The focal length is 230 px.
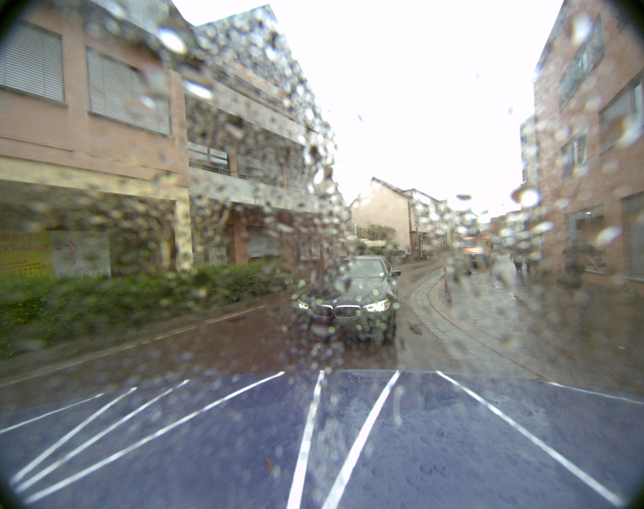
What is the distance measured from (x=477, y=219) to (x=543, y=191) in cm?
7691

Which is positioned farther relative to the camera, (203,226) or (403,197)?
(403,197)

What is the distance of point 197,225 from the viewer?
30.5 feet

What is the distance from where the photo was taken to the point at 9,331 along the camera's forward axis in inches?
132

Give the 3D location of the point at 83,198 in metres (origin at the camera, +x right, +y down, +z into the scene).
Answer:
(-5.81, -1.40, 5.48)

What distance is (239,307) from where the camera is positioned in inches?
272

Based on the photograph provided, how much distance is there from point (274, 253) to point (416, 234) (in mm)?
21051

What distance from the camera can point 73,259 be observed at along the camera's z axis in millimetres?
6812

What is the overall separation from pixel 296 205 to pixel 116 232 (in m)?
6.93

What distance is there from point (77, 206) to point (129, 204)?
4.17ft

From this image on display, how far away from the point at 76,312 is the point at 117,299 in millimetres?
592

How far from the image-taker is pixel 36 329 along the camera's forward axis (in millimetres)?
3524

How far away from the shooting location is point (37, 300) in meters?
3.61

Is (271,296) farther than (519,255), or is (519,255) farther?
(519,255)

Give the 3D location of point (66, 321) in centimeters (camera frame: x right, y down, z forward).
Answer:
(-433, 109, 382)

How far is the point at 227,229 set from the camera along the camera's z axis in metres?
10.3

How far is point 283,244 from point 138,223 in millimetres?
6372

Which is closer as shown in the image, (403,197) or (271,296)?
(271,296)

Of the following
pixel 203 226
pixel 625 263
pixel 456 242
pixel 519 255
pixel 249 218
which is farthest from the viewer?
pixel 456 242

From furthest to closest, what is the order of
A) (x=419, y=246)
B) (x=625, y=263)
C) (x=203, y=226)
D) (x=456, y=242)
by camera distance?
1. (x=456, y=242)
2. (x=419, y=246)
3. (x=203, y=226)
4. (x=625, y=263)

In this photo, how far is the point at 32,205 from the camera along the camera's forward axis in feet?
18.8

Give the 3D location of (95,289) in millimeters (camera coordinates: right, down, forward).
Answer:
(-4319, 615, 4283)

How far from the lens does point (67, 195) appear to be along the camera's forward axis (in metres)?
4.98
